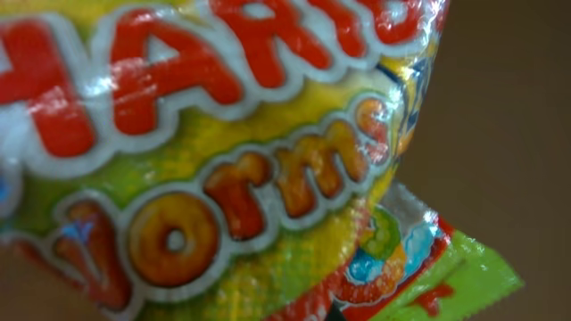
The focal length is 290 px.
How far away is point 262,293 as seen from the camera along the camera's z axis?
0.062 m
